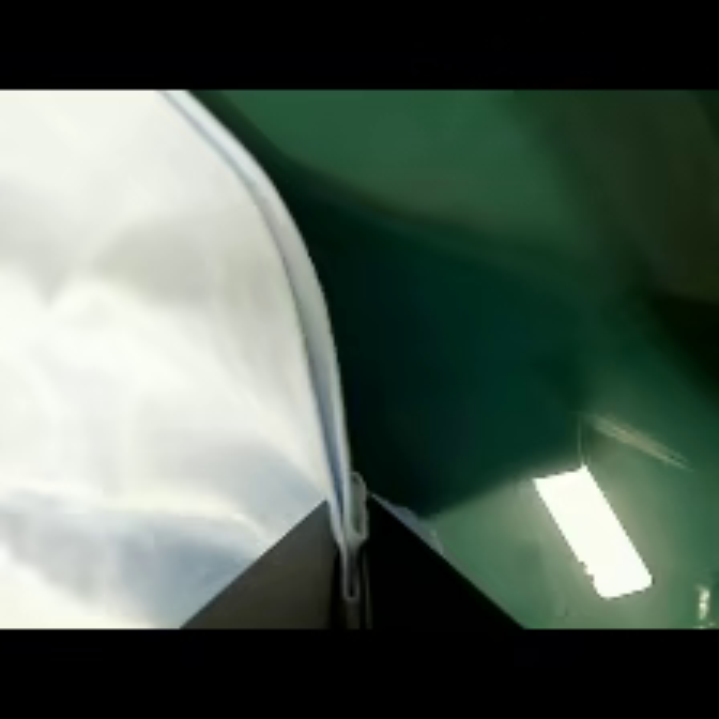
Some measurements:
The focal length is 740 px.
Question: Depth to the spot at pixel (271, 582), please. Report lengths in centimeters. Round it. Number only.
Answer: 12

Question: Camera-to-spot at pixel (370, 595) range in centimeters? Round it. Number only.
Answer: 12

